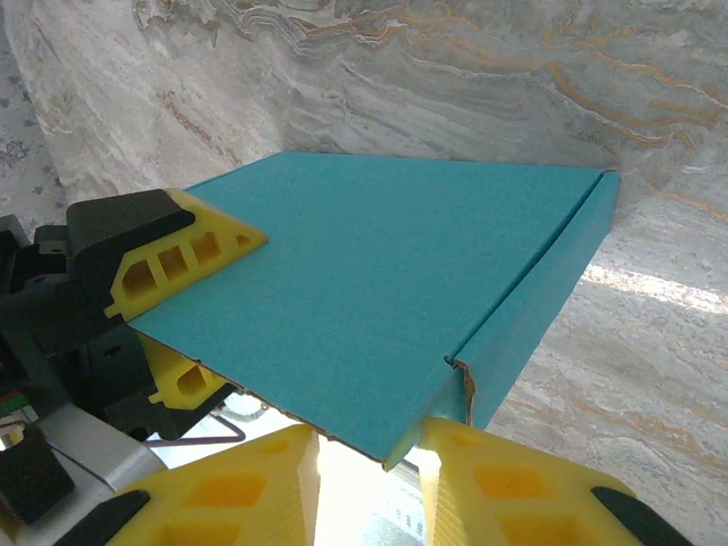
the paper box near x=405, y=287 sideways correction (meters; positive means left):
-0.010
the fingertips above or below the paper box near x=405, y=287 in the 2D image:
below
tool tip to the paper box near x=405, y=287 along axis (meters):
0.042
